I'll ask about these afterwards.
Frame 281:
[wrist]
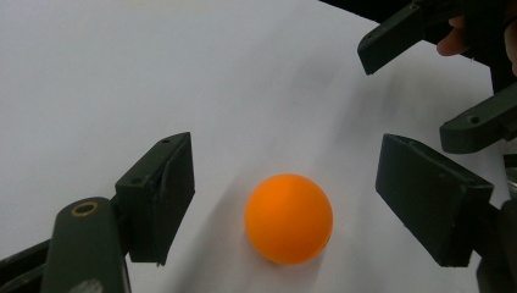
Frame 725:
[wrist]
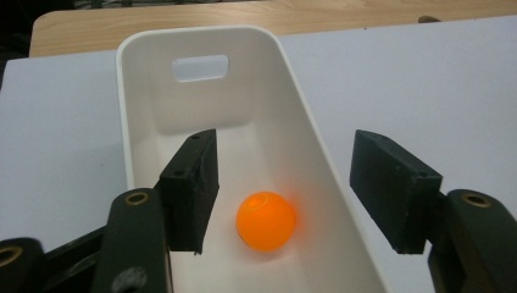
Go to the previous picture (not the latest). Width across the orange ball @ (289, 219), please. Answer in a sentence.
The real width of the orange ball @ (289, 219) is roughly 38 mm.

